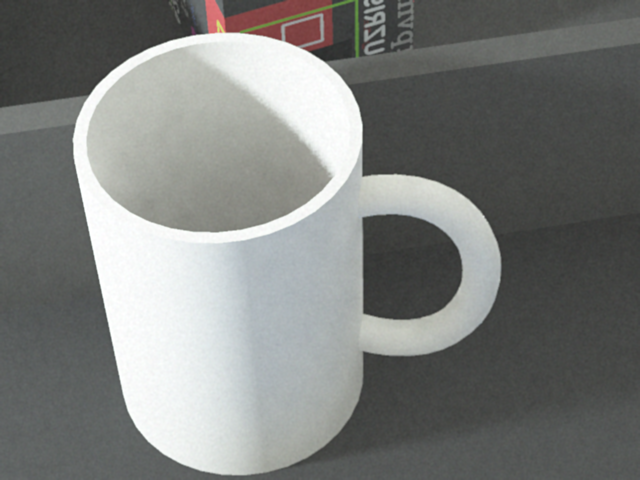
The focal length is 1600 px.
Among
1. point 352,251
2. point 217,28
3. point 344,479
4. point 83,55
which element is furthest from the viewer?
point 83,55

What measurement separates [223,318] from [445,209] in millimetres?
61

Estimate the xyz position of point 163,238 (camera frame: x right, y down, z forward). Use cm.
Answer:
(-3.6, 0.0, 37.1)

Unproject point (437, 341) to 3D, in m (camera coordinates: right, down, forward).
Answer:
(0.032, 0.028, 0.438)

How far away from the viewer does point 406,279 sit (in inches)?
19.31

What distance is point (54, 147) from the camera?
437 mm

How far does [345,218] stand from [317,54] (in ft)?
0.446

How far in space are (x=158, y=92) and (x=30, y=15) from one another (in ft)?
0.541

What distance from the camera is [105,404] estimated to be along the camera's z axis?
0.463 meters

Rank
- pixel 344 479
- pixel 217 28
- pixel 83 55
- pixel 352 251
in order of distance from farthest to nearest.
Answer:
1. pixel 83 55
2. pixel 217 28
3. pixel 344 479
4. pixel 352 251

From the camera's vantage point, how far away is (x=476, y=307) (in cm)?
42.3

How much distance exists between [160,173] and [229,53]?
0.146 feet

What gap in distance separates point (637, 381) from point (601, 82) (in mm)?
87

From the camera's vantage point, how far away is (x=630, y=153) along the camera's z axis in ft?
1.583

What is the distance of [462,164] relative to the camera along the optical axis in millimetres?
473

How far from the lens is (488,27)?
1.829 feet

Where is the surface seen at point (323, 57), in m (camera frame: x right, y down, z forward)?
(0.001, -0.059, 0.517)

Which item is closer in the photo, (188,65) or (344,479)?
(188,65)

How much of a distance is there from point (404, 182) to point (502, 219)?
0.106m

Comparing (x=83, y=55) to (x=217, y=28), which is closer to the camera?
(x=217, y=28)

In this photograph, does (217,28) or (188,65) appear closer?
(188,65)

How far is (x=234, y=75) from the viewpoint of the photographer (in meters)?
0.422

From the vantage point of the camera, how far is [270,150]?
0.441 meters
